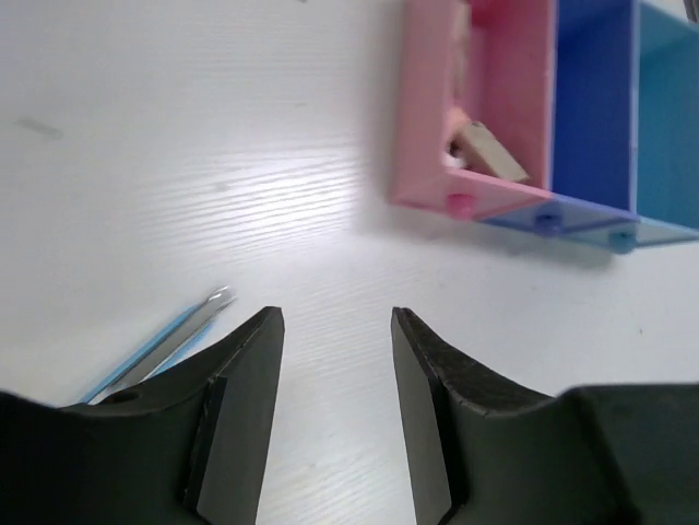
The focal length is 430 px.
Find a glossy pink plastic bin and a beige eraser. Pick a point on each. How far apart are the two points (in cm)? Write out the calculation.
Glossy pink plastic bin: at (508, 97), depth ≈ 31.2 cm
Beige eraser: at (486, 155), depth ≈ 28.4 cm
Gap in the image plane ≈ 5.6 cm
Depth gap = 31.2 - 28.4 = 2.8 cm
Straight-line distance = √(gap in the image plane² + depth gap²) = √(5.6² + 2.8²) = 6.3 cm
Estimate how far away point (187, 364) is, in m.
0.093
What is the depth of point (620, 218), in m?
0.282
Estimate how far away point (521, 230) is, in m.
0.338
